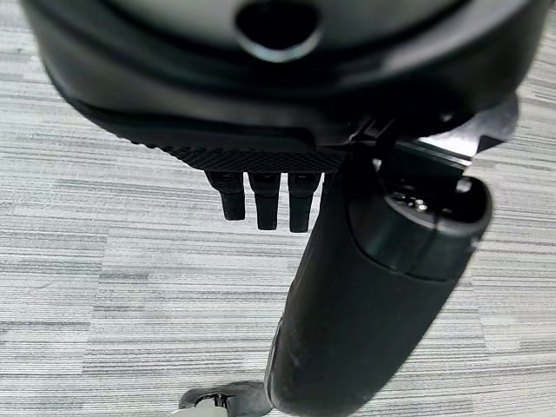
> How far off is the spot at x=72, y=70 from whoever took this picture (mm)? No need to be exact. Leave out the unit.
46
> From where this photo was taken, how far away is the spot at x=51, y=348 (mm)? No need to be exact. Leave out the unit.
501
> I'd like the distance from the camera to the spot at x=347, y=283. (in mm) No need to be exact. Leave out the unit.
62
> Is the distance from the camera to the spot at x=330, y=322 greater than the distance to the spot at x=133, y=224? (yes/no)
no
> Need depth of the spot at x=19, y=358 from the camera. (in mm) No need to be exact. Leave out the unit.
489
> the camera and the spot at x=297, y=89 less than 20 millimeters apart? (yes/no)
no
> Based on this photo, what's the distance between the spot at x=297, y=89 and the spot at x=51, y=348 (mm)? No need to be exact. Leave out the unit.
700
